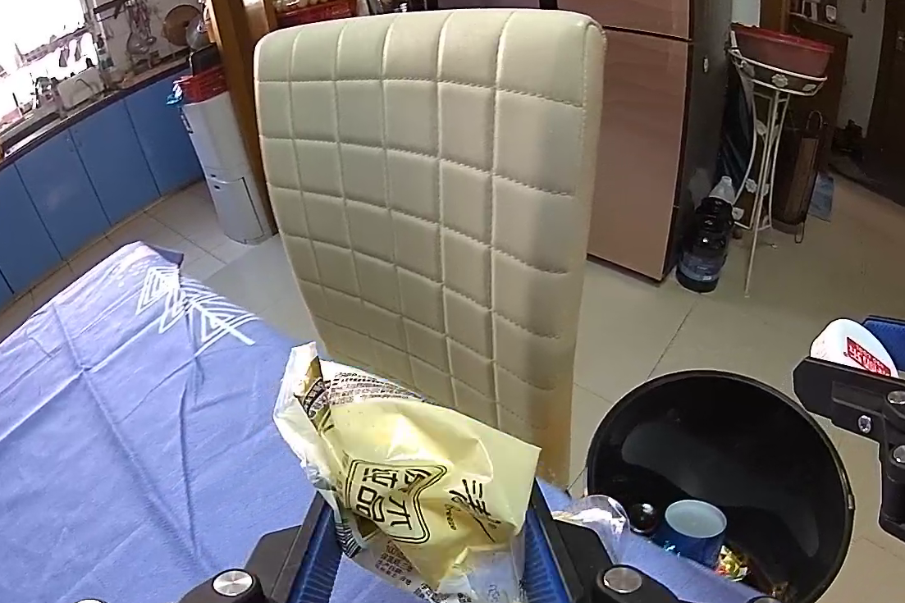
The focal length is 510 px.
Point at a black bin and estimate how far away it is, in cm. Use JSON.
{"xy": [725, 440], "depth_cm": 40.9}
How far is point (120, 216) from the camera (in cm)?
258.2
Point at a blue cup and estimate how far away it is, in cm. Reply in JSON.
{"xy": [694, 528], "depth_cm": 43.3}
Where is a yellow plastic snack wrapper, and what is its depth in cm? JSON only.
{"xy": [425, 488], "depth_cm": 10.3}
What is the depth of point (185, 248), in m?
2.22
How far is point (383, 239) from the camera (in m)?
0.50
